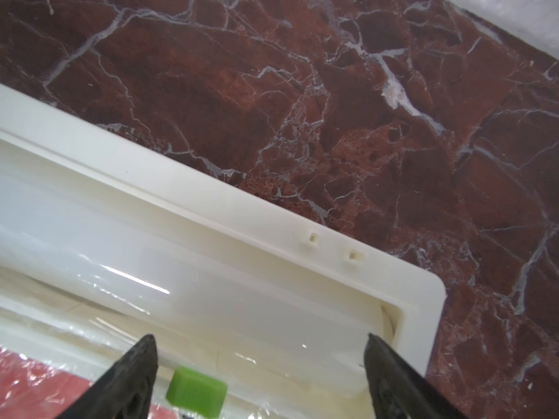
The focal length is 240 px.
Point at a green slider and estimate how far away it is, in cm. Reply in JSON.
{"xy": [195, 391], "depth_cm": 9.4}
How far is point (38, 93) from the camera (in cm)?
17.2
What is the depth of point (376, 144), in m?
0.199
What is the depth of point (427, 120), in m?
0.206
